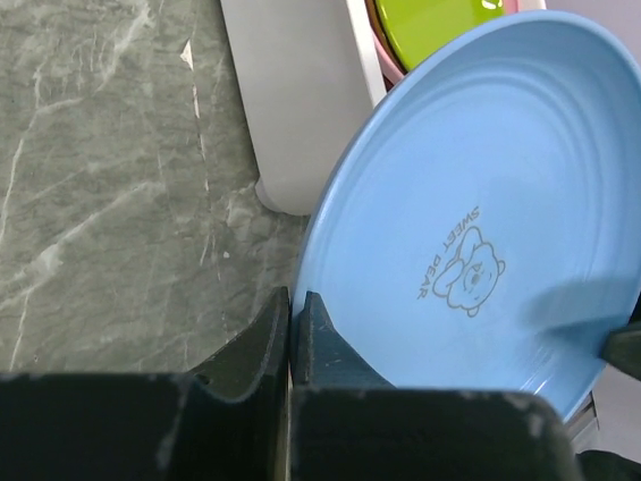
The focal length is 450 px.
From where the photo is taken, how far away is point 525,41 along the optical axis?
0.150 metres

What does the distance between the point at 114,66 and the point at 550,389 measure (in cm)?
34.3

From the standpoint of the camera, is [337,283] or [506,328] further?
[506,328]

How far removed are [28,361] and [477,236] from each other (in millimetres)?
256

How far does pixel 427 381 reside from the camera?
191mm

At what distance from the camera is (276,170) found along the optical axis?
33.1 centimetres

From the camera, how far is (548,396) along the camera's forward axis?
0.222m

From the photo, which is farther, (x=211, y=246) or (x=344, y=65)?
(x=211, y=246)

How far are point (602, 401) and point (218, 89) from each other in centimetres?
78.2

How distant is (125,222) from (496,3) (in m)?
0.331

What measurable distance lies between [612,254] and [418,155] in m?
0.131

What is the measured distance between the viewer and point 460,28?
0.341m

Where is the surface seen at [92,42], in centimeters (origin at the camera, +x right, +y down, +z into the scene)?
(-15.8, -13.8, 30.7)

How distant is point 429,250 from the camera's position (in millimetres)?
178

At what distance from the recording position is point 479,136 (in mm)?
169

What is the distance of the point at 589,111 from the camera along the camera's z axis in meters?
0.184

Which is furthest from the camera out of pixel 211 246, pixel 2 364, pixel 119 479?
pixel 211 246

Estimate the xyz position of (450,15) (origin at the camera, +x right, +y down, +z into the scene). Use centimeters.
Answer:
(9.9, -17.0, 33.7)

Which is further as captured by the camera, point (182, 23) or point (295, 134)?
point (182, 23)

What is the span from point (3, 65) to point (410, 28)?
0.848 ft

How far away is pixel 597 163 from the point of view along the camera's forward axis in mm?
200

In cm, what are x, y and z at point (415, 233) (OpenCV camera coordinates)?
(3.7, -0.3, 17.1)

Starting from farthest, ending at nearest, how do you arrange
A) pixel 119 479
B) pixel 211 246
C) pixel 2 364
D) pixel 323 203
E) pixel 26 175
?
pixel 211 246 → pixel 26 175 → pixel 2 364 → pixel 323 203 → pixel 119 479
